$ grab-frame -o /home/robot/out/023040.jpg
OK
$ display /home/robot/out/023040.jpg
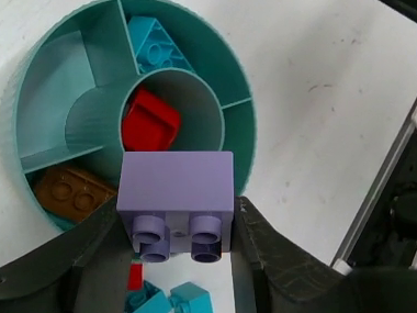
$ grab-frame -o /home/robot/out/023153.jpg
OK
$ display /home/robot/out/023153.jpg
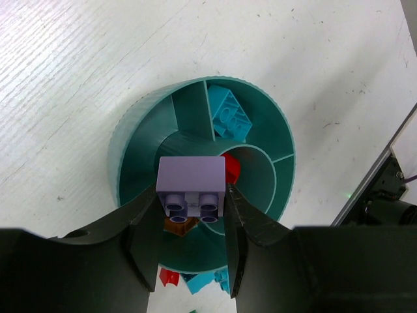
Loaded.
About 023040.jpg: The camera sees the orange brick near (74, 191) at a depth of 25.6 centimetres.
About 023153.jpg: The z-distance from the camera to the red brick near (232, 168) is 20.1 centimetres.
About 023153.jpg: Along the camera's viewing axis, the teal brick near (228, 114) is 21.3 centimetres out.
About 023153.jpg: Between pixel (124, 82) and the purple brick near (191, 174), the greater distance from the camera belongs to pixel (124, 82).
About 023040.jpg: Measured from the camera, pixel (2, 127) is 23.6 centimetres away.
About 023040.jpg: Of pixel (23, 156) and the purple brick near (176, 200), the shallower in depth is the purple brick near (176, 200).
